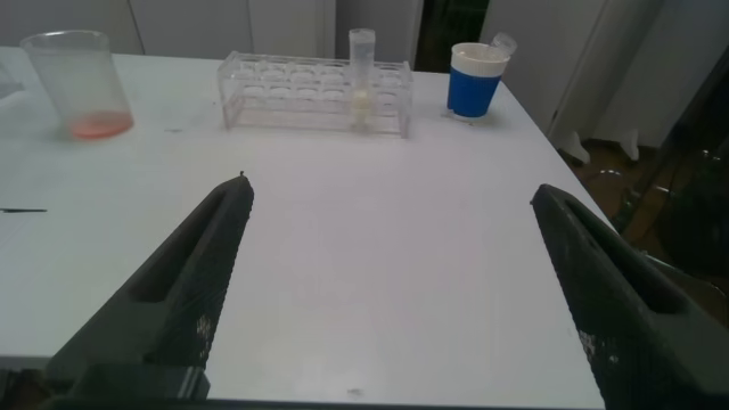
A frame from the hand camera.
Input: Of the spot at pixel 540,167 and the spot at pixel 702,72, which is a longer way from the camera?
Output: The spot at pixel 702,72.
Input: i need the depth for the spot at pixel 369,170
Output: 42.6 centimeters.
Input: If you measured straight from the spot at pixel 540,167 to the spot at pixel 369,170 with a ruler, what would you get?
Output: 21.3 centimeters.
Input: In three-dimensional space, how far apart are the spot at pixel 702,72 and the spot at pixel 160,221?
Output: 224.0 centimeters.
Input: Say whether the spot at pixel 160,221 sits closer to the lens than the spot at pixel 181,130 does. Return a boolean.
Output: True
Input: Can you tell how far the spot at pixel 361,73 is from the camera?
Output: 46.2 centimeters.
